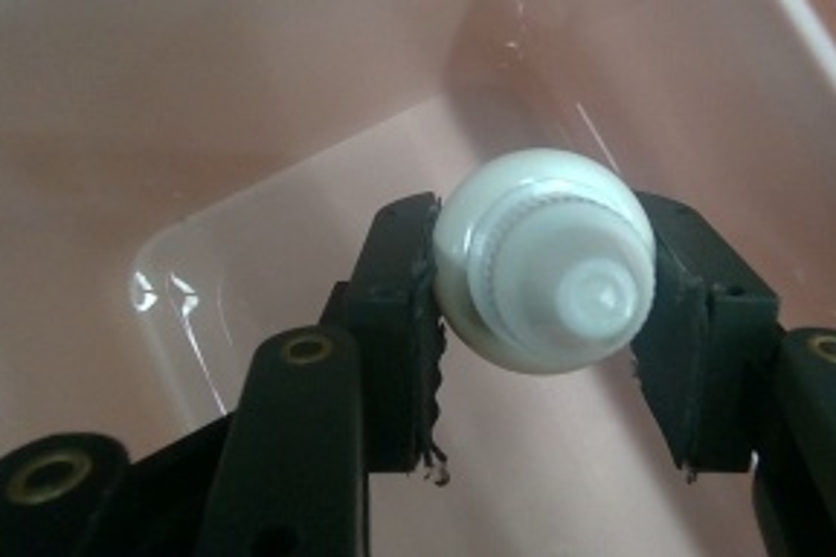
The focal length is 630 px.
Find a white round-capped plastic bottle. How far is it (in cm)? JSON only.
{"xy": [544, 236], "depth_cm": 7.9}
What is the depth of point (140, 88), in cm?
13.0
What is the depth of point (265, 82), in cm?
15.3
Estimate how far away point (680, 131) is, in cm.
13.4
